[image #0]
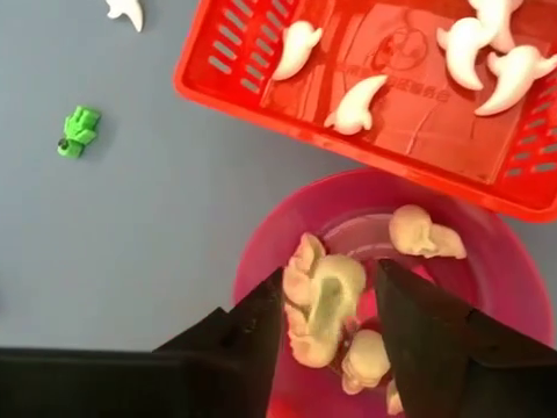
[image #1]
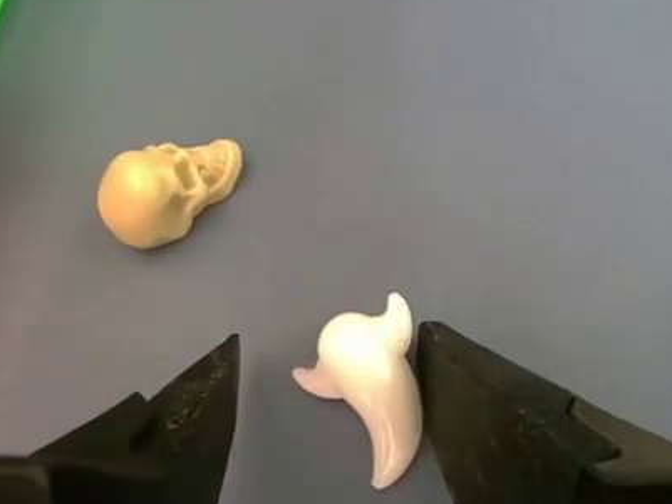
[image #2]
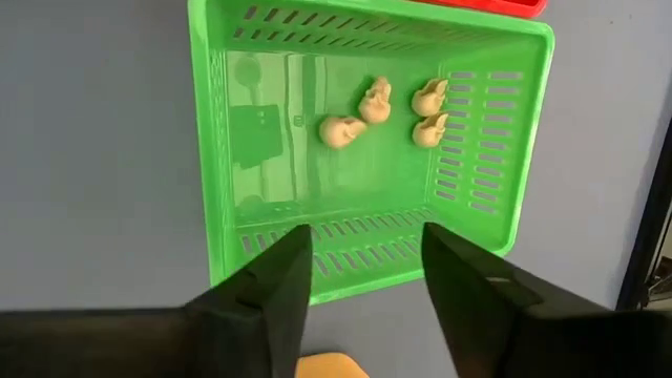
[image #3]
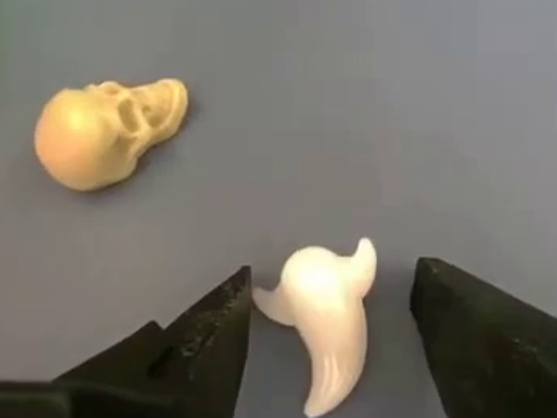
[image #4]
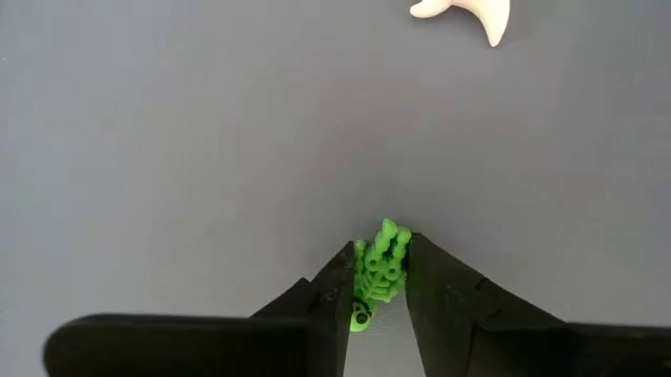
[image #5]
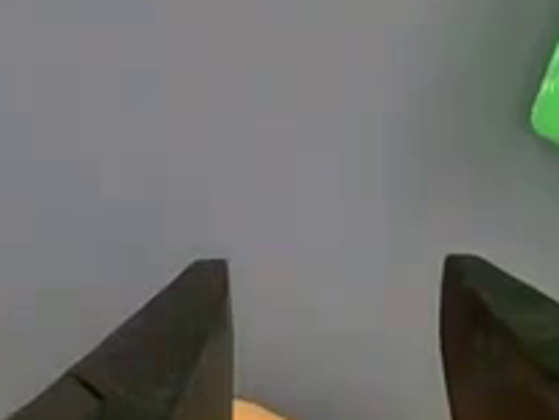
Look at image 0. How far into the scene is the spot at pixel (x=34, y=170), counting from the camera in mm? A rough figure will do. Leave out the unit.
277

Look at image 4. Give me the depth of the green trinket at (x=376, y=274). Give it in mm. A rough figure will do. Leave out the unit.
98

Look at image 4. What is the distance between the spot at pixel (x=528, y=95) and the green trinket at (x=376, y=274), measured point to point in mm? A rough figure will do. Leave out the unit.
66

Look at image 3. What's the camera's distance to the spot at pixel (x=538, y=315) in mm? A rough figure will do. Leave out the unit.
77

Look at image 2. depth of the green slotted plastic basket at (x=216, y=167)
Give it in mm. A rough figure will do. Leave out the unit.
107

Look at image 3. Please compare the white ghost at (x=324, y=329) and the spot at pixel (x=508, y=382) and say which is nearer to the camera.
spot at pixel (x=508, y=382)

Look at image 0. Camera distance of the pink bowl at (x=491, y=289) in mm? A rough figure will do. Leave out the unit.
164

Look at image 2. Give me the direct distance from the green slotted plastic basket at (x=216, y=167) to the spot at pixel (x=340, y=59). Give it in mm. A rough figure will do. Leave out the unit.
95

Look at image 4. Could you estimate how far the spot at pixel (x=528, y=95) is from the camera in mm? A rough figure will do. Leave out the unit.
94

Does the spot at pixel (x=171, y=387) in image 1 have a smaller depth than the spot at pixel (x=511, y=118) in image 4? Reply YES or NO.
YES.

